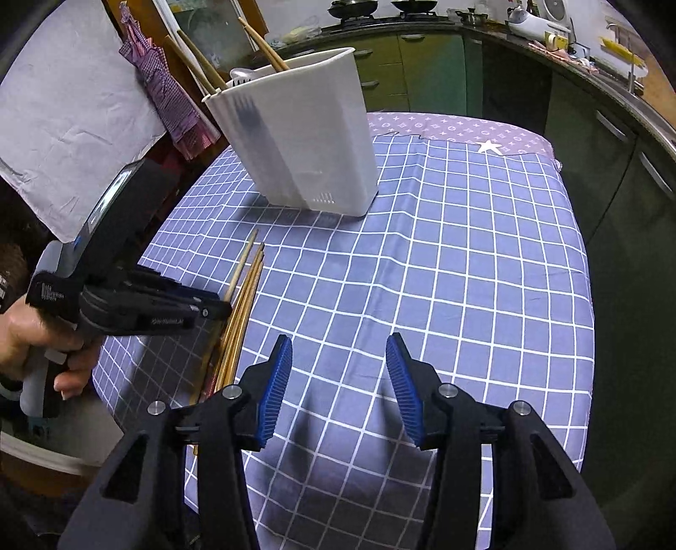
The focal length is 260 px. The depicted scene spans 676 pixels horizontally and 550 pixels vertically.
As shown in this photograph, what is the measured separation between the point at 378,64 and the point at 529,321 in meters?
1.633

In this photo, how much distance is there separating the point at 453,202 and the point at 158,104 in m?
1.339

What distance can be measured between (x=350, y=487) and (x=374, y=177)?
0.272 meters

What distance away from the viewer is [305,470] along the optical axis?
15.0 centimetres

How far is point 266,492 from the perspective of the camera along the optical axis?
0.144 m

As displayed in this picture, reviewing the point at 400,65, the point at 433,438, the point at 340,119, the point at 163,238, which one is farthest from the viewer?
the point at 400,65

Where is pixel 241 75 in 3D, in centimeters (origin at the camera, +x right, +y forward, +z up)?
(-8.0, 16.0, 17.3)

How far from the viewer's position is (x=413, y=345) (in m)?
0.181

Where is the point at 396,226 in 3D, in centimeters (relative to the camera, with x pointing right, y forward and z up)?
(5.8, 23.8, 4.9)

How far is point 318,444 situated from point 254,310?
0.433 ft

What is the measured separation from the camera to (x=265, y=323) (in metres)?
0.224

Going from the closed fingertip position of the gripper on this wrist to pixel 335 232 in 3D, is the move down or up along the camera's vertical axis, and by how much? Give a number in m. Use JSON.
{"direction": "up", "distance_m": 0.083}

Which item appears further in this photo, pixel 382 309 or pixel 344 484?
pixel 382 309

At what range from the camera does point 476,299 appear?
0.184m

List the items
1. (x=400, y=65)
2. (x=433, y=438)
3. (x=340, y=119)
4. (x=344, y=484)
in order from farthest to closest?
1. (x=400, y=65)
2. (x=340, y=119)
3. (x=344, y=484)
4. (x=433, y=438)

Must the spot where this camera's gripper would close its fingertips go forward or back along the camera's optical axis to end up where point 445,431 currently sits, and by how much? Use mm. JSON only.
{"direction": "back", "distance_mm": 67}

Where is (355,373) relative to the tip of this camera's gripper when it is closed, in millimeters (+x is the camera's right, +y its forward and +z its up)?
(14, 52, -32)

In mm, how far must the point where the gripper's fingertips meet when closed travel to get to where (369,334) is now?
69

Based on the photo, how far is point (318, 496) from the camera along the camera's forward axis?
137 millimetres

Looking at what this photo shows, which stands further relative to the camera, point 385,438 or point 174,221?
point 174,221

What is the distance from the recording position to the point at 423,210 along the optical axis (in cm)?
24.3

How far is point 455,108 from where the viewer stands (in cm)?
132.7

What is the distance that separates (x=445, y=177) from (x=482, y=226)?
0.081m

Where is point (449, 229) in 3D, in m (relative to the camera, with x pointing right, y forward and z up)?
(0.106, 0.224, 0.046)

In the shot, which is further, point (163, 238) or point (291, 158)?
point (163, 238)

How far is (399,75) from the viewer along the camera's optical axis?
1.190 m

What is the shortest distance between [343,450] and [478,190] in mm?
276
